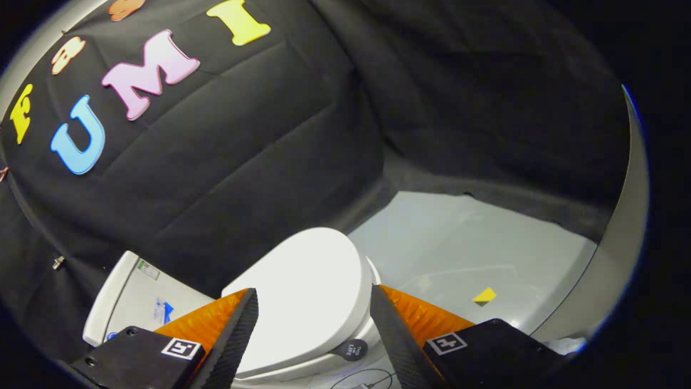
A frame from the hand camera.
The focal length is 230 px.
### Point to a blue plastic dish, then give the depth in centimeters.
I'd need a view that shows the blue plastic dish, and this one doesn't.

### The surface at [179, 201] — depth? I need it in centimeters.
From the viewpoint of this photo, the surface at [179, 201] is 75.1cm away.

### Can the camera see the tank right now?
yep

